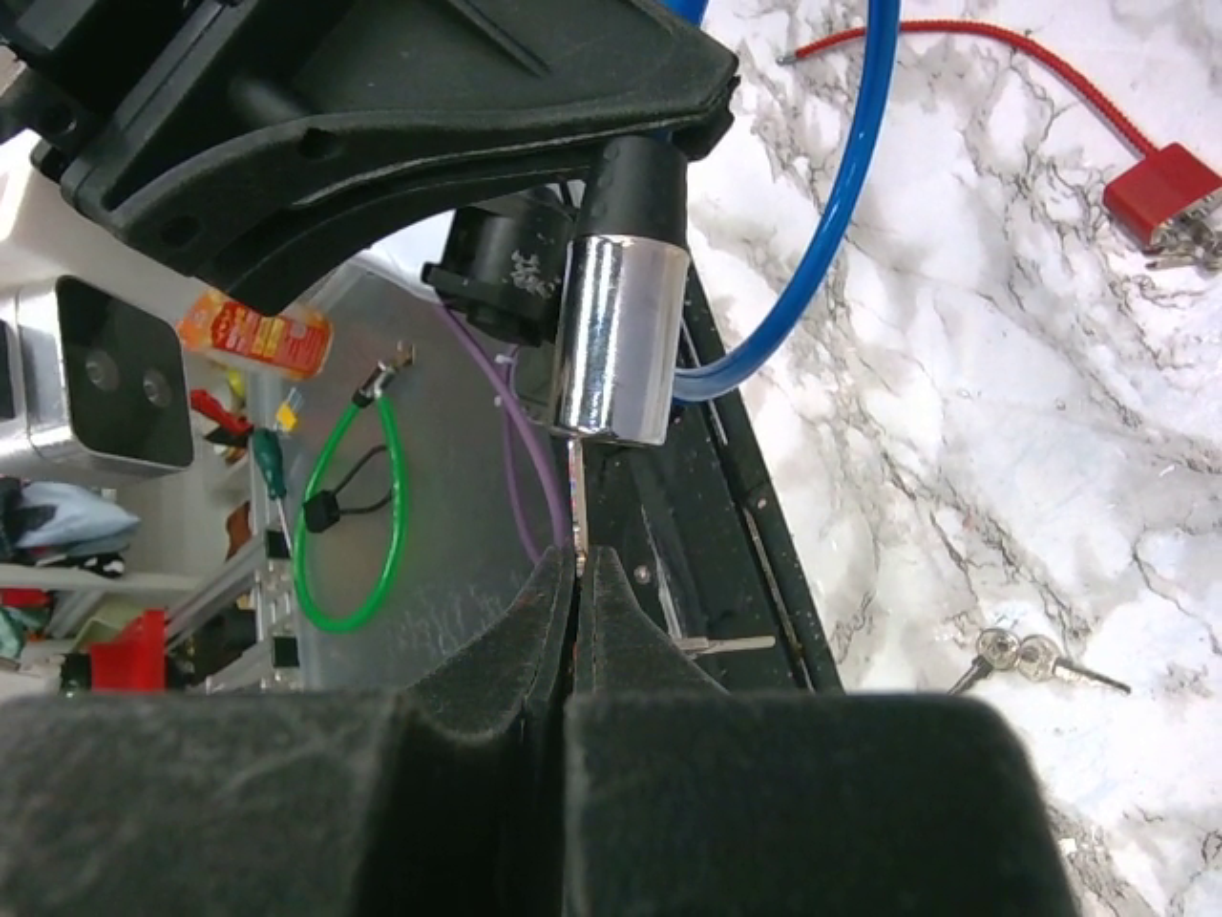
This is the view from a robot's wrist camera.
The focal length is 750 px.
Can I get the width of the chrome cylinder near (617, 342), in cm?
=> Around 2.3 cm across.
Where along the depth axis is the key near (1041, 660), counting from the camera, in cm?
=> It's roughly 33.3 cm from the lens.
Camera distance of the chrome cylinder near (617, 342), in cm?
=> Maybe 14.3 cm.
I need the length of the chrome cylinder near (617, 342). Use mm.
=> Around 39 mm, longest side.
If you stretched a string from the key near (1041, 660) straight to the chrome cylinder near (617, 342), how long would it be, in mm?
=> Close to 291 mm.
